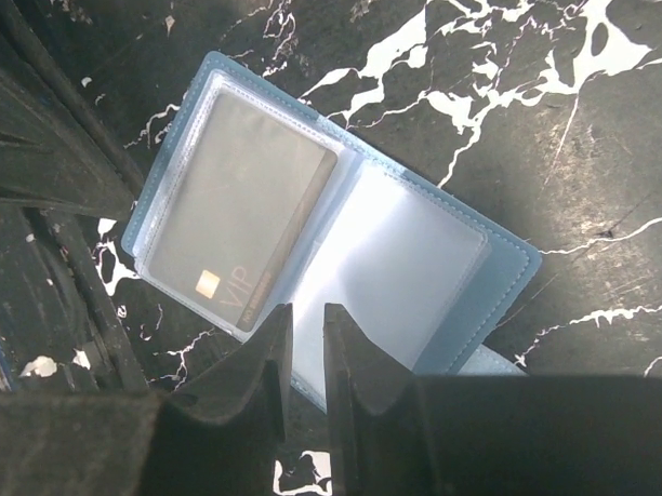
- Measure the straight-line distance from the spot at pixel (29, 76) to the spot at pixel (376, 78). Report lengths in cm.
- 11.7 cm
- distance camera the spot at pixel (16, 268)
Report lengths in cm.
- 26.1 cm
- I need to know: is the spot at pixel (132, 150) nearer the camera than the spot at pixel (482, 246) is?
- no
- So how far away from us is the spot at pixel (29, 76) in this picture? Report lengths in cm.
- 13.3 cm
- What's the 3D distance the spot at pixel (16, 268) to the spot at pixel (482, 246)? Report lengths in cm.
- 25.4 cm
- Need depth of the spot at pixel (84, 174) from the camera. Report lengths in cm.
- 15.4 cm
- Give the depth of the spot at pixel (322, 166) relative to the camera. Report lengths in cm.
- 17.8 cm
